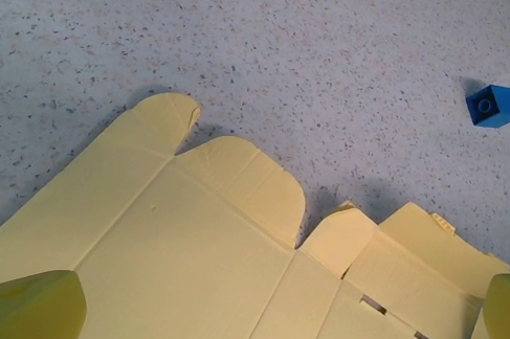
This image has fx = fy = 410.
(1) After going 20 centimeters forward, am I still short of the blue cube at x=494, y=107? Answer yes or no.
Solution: Yes.
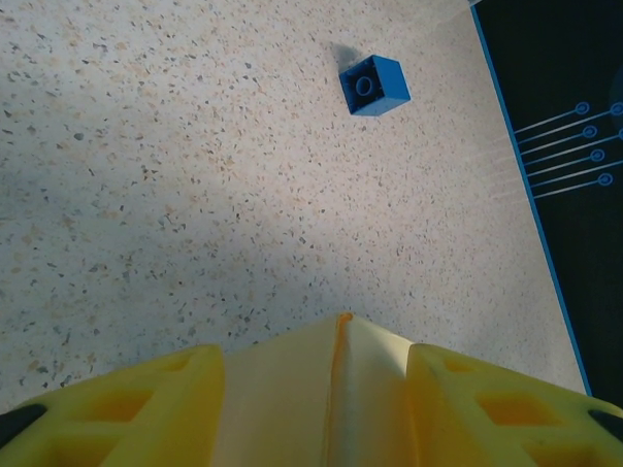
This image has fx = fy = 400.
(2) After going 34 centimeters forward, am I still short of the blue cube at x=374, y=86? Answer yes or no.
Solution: No.
